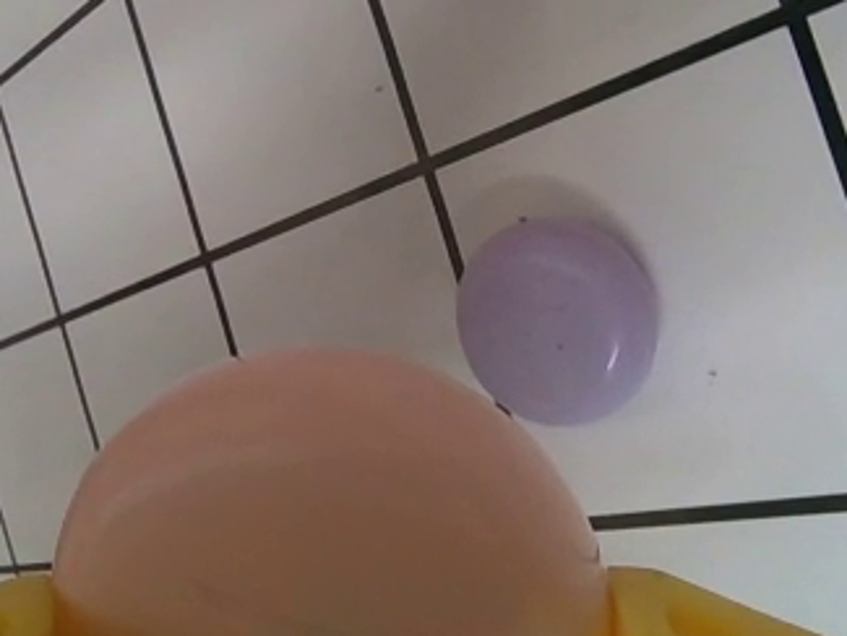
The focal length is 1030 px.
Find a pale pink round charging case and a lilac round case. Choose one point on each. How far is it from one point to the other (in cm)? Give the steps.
Pale pink round charging case: at (334, 634), depth ≈ 8.5 cm
Lilac round case: at (556, 319), depth ≈ 23.3 cm
Offset in the image plane ≈ 5.6 cm
Depth offset = 23.3 - 8.5 = 14.8 cm
Straight-line distance = sqrt(offset in the image plane^2 + depth offset^2) = sqrt(5.6^2 + 14.8^2) = 15.8 cm
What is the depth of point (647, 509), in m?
0.248
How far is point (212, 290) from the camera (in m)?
0.348
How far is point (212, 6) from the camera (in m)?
0.325
